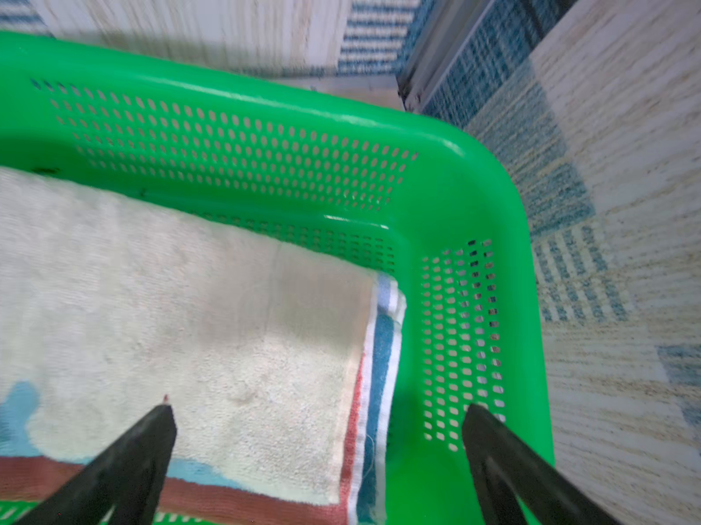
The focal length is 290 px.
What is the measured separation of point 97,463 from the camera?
6.4 centimetres

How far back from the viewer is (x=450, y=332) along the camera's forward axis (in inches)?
9.11

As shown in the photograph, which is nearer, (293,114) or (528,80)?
(293,114)

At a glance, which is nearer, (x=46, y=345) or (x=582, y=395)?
(x=46, y=345)

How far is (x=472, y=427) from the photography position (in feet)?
0.32

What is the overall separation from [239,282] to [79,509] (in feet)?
0.37

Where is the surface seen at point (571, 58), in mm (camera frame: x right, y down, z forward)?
(152, -134, 223)

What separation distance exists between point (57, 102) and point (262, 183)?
0.444 ft

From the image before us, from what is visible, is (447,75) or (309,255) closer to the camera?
(309,255)

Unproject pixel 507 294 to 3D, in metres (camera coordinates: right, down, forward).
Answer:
(0.094, 0.018, 0.192)

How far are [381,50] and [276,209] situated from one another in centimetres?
21.1

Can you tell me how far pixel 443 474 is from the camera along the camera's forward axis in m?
0.21

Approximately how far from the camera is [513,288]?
190mm

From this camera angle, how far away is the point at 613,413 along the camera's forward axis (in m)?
0.24

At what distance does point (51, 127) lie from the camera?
0.18m

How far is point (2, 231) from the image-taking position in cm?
14.0

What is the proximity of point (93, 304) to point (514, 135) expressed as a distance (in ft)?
1.09

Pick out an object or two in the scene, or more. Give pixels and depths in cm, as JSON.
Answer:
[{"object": "green basket", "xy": [472, 181], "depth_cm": 20.9}, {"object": "towels", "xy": [130, 281], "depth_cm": 15.2}]
